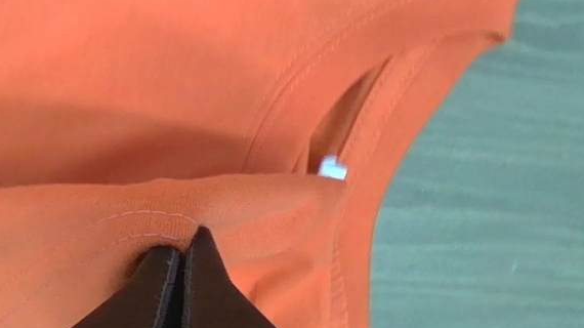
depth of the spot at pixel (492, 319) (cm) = 32
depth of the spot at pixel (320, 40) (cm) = 25
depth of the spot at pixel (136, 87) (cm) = 24
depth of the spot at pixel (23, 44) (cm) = 22
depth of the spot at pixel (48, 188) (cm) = 21
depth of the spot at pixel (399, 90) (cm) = 26
